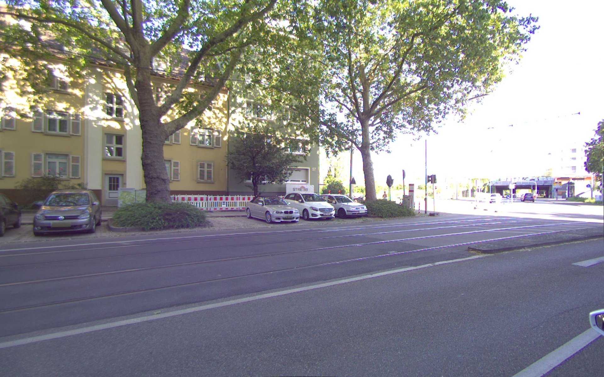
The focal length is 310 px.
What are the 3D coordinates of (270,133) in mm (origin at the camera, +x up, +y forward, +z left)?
(4807, 26972, 2978)

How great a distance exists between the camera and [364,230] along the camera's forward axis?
37.4 feet

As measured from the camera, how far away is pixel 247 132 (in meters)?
25.4

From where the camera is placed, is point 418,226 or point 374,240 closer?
point 374,240

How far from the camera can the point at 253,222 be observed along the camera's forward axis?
594 inches

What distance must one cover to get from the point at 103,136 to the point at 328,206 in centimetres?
1777

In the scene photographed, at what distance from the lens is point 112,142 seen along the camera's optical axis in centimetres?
2325

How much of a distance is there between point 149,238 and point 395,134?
2218 cm

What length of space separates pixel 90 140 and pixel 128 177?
3.48 m

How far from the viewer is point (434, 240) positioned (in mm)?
9236

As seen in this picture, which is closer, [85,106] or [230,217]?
[230,217]

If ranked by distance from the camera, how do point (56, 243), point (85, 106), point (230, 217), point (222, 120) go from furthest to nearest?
point (222, 120) > point (85, 106) > point (230, 217) > point (56, 243)

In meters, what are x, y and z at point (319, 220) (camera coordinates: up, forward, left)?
(-1.55, 17.00, -0.84)

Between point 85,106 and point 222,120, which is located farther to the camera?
point 222,120

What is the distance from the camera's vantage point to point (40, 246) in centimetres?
777

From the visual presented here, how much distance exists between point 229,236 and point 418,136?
25.2 meters

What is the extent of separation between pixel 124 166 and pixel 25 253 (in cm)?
1842

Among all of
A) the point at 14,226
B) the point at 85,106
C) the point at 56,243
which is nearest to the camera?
the point at 56,243

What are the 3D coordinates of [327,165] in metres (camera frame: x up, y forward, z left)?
(5.48, 68.78, -5.16)

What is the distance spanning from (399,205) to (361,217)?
400cm

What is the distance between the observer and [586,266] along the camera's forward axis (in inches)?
244

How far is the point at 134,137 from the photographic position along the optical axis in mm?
23896

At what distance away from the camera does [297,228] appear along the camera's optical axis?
11.7 meters
